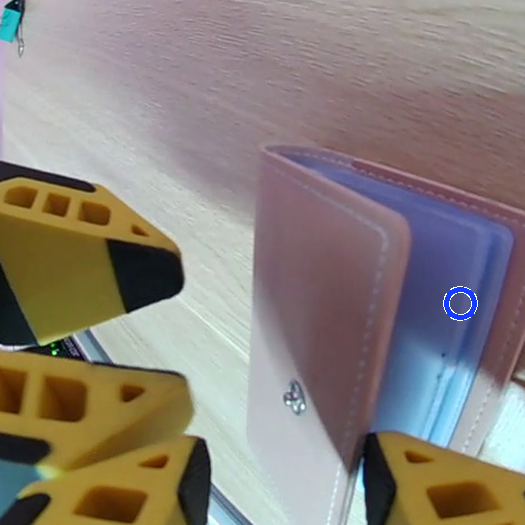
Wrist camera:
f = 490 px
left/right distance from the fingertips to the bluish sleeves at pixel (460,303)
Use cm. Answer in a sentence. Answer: The sideways correction needed to align the end effector with the bluish sleeves at pixel (460,303) is 3.9 cm right.
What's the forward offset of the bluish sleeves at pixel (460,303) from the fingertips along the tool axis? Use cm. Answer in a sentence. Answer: In the gripper's forward direction, the gap from the tips to the bluish sleeves at pixel (460,303) measures 2.6 cm.
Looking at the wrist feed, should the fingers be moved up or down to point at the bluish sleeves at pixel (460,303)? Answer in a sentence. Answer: The gripper, to aim squarely at the bluish sleeves at pixel (460,303), must move in the image up.
